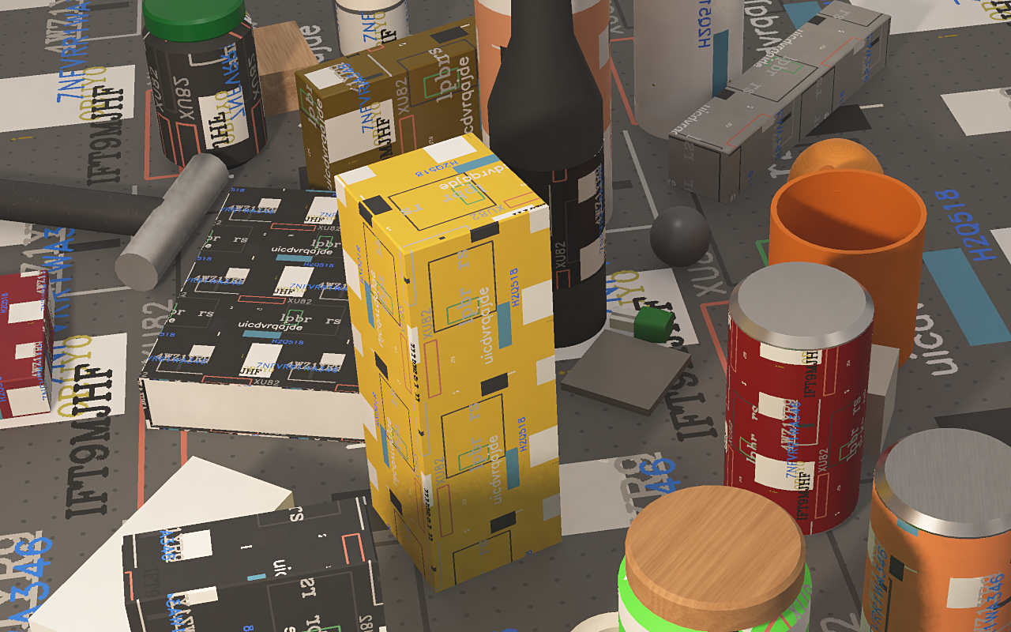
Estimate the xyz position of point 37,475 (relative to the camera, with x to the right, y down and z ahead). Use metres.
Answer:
(-0.241, 0.082, 0.996)

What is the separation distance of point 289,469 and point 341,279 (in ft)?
0.410

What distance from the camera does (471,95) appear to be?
116.8 cm

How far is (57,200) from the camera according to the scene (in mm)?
1163

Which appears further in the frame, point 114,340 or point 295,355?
point 114,340

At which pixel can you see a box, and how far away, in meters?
[777, 102], 1.188 meters

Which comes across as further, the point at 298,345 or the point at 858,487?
the point at 298,345

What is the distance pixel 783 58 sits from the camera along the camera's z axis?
48.46 inches

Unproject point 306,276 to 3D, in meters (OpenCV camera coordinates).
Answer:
(-0.110, -0.022, 1.068)

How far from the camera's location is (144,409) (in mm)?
1015

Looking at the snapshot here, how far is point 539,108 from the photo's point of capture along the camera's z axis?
97.6 centimetres

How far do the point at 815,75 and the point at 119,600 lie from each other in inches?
23.23

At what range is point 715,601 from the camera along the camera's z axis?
693 millimetres

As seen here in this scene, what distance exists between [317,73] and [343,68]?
16mm

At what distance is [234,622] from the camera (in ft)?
2.321

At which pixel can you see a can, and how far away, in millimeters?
(798, 390), 874 millimeters

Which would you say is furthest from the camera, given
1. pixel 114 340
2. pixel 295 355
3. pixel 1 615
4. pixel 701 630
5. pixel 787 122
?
pixel 787 122

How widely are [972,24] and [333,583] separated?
0.793m

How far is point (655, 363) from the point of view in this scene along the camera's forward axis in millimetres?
1039
